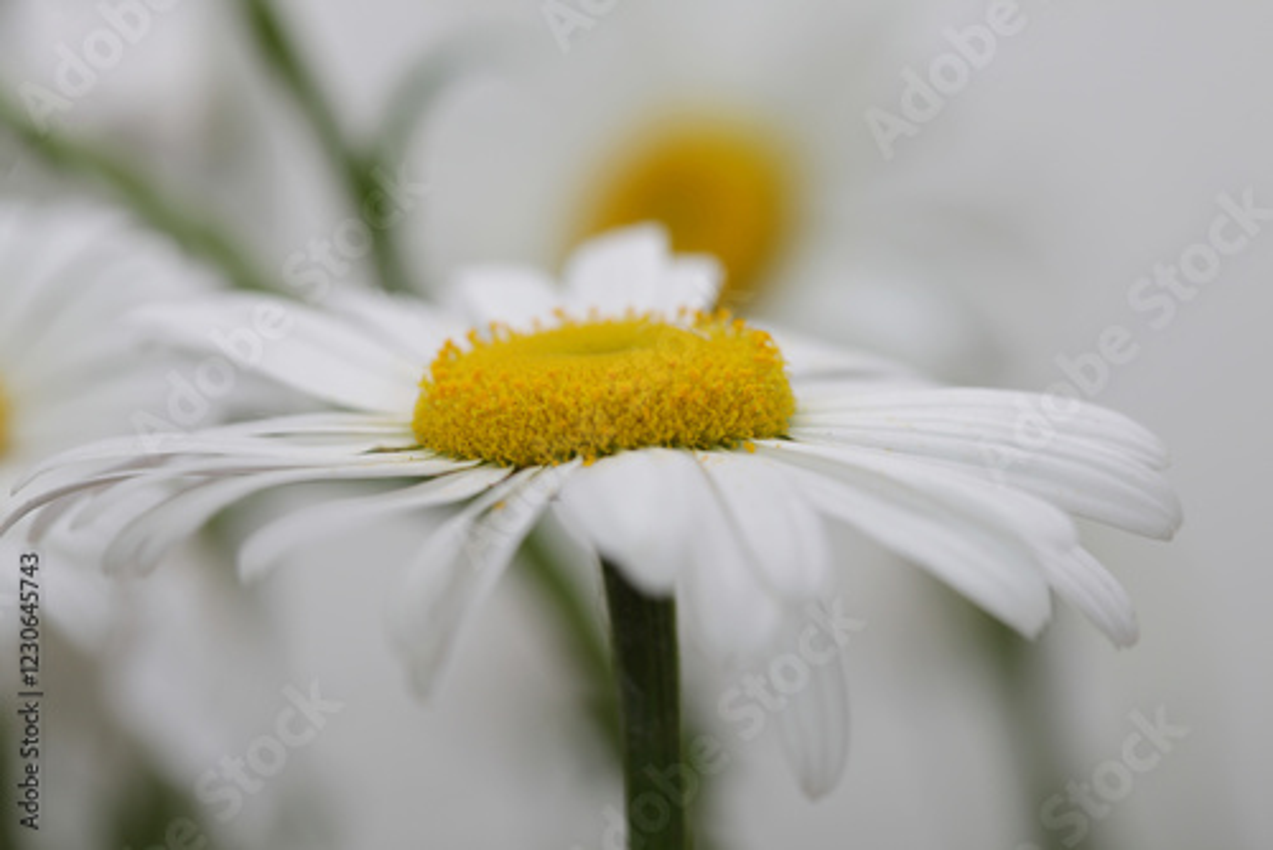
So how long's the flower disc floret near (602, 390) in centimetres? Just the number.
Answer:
2.0
